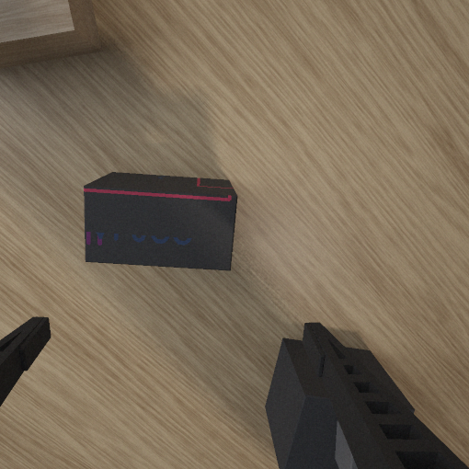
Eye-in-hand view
What's the along-axis gap between the gripper tips and the box located at [160, 221]?
60 millimetres in the pointing direction.

Are my finger tips less than 60 millimetres off from the box located at [309, 408]? Write 1 for yes and 0 for no.
0

lateral offset of the box located at [160, 221] from the gripper fingers?
Looks like 13 millimetres to the left.

The spot at pixel [438, 422]: how far in front of the fingers, along the direction the hand points?
The spot at pixel [438, 422]: 118 millimetres.

What lateral correction lines the TCP up with the spot at pixel [438, 422]?
Should be 211 millimetres to the right.

I want to know the distance between the gripper fingertips and the spot at pixel [198, 456].
Distance is 237 millimetres.

